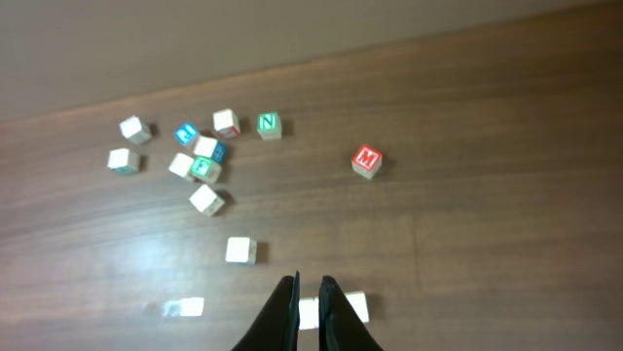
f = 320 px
How do the point at (435,206) and the point at (245,56) compare, which is closer to the camera? Reply in plain English.
=> The point at (435,206) sits closer.
I'd like to know which is nearer the camera: the point at (155,126) or the point at (610,125). Reply in plain English.
=> The point at (610,125).
How far is it from the point at (245,56) over to the point at (231,108) (cm)? Reply in plain English.
=> Just about 9.0 centimeters.
Kindly provide the distance between the point at (155,126) and the point at (292,102). I need it in cm. Reply in plain English.
=> Roughly 24.9 centimeters in a straight line.
Determine the distance from the point at (610,125) to the point at (325,67). I need it in cm. Reply in plain English.
=> I get 40.1 centimeters.
How far is the point at (292,102) from where the picture was taken (cm)? Reply in plain English.
=> Roughly 51.6 centimeters.
Estimate the camera's range to the point at (325,67). I need it in cm. Reply in plain English.
=> It's 53.0 centimeters away.
What is the distance between the camera and the point at (231,108) (cm)? Reply in plain English.
=> Its depth is about 53.5 centimeters.
